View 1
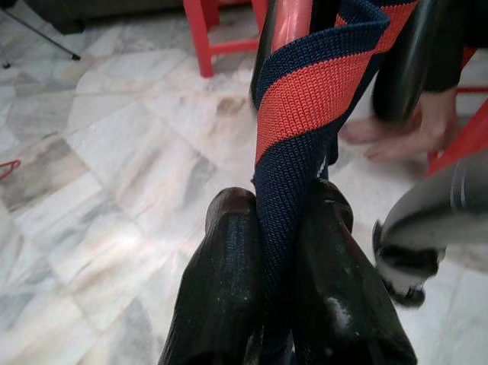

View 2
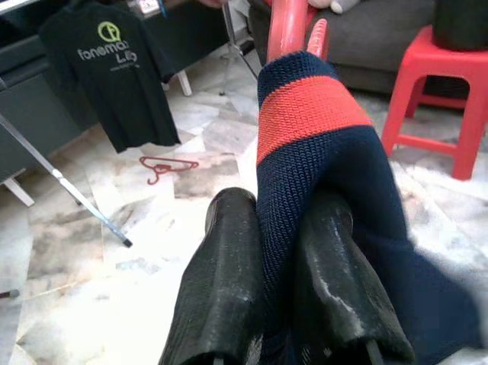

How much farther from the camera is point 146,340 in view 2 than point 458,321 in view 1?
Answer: 7.4 in
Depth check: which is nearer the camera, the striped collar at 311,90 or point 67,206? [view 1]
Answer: The striped collar at 311,90
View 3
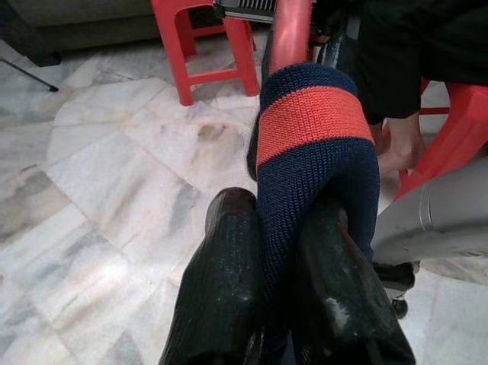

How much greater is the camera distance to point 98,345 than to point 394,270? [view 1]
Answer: About 15.4 in
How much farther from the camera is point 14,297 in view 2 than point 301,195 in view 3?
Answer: 41.4 in
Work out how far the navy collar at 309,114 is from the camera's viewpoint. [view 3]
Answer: About 2.9 in
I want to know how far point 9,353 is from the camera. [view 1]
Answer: About 34.1 in
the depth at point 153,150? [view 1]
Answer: About 43.5 in
